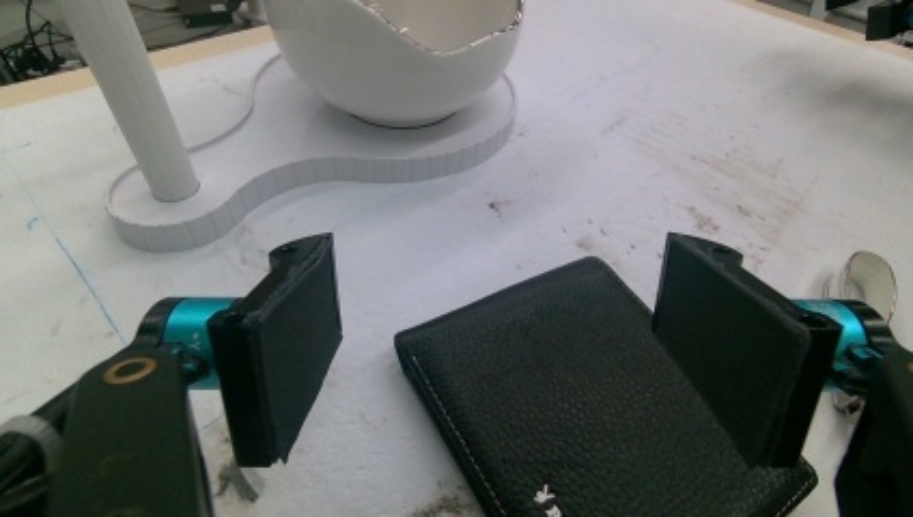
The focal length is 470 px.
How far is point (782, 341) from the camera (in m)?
0.070
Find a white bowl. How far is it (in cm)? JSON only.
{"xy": [397, 59], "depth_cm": 21.6}
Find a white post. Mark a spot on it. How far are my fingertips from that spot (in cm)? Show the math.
Where the fingertips would meet: at (496, 289), depth ≈ 11.4 cm
White post: at (125, 80), depth ≈ 17.9 cm
Forward = object depth - fingertip depth = 17.9 - 11.4 = 6.5 cm
Right of the fingertips ≈ -13.7 cm
Down from the fingertips ≈ -7.6 cm
Distance = √(forward² + right² + down²) = √(6.5² + (-13.7)² + (-7.6)²) = 17.0 cm
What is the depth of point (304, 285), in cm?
8.6
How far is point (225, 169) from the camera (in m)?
0.237
